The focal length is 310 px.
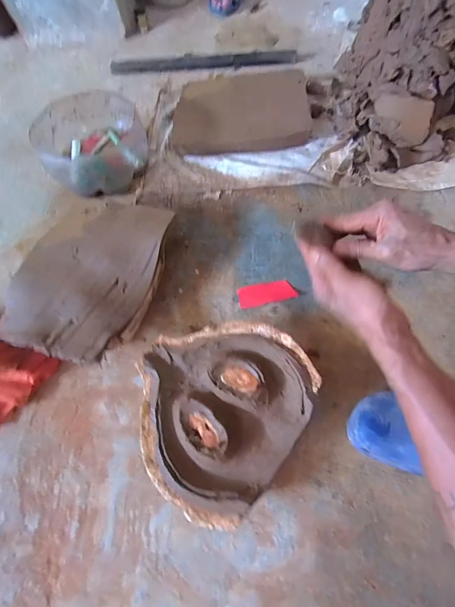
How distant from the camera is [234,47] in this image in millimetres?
919

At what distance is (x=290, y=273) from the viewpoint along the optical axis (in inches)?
24.09

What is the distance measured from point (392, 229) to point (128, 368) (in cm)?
46.3

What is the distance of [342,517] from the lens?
1.443 ft

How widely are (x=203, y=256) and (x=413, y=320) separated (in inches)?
16.37

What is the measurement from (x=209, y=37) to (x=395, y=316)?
4.046 ft

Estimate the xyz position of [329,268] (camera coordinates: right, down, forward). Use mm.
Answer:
(115, -39, 345)

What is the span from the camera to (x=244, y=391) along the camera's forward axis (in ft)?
1.512

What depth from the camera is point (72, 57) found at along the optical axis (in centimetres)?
99.1

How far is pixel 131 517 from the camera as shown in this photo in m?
0.449

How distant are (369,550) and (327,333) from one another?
0.315 m

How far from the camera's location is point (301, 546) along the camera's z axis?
1.390ft

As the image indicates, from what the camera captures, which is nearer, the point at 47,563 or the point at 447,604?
the point at 447,604

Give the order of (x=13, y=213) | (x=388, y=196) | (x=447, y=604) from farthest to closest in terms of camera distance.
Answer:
(x=13, y=213) > (x=388, y=196) > (x=447, y=604)

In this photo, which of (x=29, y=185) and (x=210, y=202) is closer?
(x=210, y=202)

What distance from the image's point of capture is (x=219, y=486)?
0.418 metres

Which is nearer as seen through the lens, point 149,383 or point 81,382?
point 149,383

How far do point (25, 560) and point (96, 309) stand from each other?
14.67 inches

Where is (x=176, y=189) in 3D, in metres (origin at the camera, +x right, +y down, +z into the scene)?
(-0.118, -0.266, 0.715)

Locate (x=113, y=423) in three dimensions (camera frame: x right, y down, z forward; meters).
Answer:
(-0.190, 0.200, 0.509)

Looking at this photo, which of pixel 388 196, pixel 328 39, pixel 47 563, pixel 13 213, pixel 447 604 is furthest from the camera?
pixel 328 39

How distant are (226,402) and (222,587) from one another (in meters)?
0.238

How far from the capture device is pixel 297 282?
60.1 centimetres
